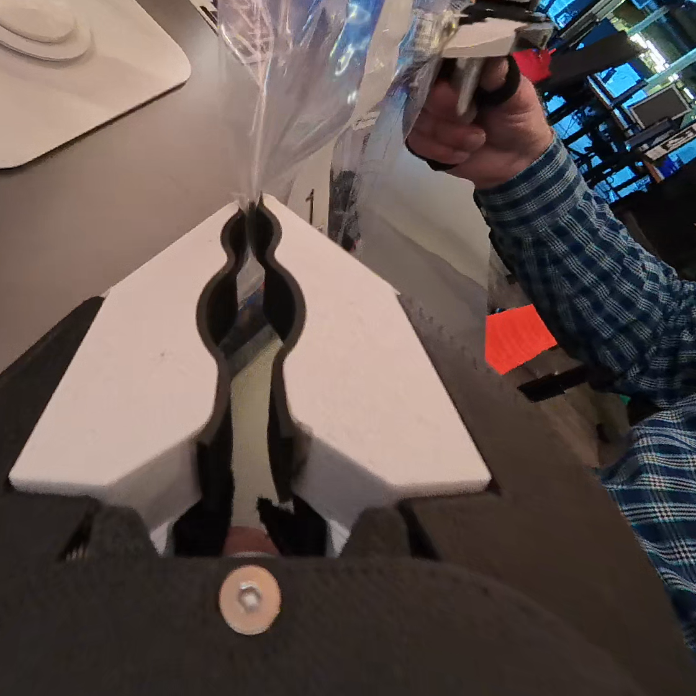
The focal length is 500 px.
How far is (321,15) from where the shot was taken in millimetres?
116

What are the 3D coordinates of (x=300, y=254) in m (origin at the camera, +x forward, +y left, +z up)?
(0.104, 0.011, 0.021)

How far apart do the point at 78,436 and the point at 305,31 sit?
107 millimetres

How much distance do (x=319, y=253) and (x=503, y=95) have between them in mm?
329

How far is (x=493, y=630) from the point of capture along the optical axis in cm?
5.7

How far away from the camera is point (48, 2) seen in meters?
0.242

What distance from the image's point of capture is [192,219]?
283mm

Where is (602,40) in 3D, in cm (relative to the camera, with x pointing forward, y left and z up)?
(220.7, -108.2, 137.0)

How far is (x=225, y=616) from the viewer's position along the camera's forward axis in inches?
2.10

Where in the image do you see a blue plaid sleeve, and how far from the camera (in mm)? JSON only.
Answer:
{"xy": [624, 289], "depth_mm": 519}

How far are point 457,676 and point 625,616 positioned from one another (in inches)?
0.85

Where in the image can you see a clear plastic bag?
(308, 37)

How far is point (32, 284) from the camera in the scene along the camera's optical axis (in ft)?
0.640

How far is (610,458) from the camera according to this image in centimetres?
269.8

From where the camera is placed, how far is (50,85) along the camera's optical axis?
23.2 cm
